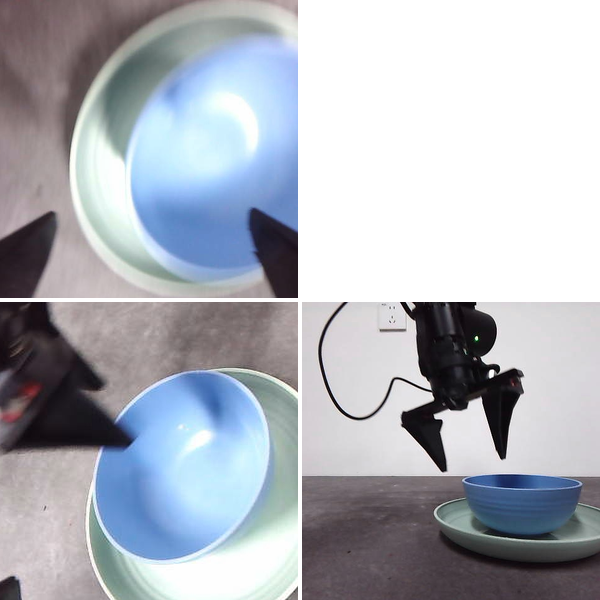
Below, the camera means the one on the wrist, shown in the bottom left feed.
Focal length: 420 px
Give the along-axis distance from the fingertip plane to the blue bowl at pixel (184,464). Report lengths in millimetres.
About 222 millimetres.

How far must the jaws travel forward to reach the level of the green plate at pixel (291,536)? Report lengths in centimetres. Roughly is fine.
About 15 centimetres along the axis.

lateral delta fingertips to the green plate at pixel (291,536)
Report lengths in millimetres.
Probably 78 millimetres right.

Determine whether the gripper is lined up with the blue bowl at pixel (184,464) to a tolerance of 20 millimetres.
no

